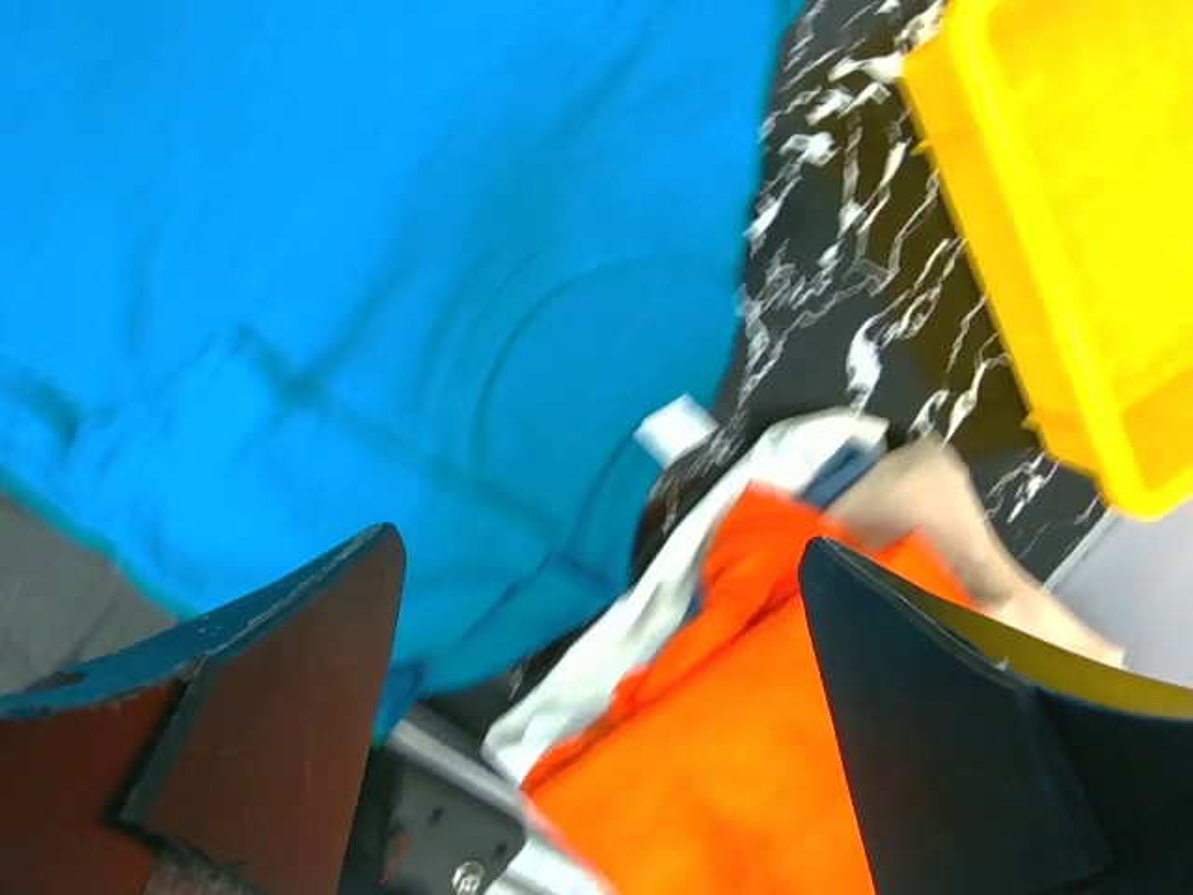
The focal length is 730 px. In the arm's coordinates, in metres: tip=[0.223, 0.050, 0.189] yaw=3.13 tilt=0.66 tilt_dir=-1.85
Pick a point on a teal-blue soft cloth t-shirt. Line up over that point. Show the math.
Teal-blue soft cloth t-shirt: at (355, 265)
Spot straight below the gripper: (518, 406)
Gap right in the image ≈ -0.063 m
Gap up in the image ≈ 0.060 m
Image right, in the arm's axes = (cos(yaw), sin(yaw)) = (cos(3.13), sin(3.13)) = (-1.000, 0.012)
Image up, in the arm's axes = (-sin(yaw), cos(yaw)) = (-0.012, -1.000)
Move = gap right · image right + gap up · image up = -0.063 · (-1.000, 0.012) + 0.060 · (-0.012, -1.000) = (0.062, -0.061) m
New position = tip + move = (0.223, 0.050) + (0.062, -0.061) = (0.285, -0.011) m
Distance to move = √(0.062² + (-0.061)²) = 0.087 m
Lined up already (within 0.02 m)? 0.087 ≥ 0.02, so no
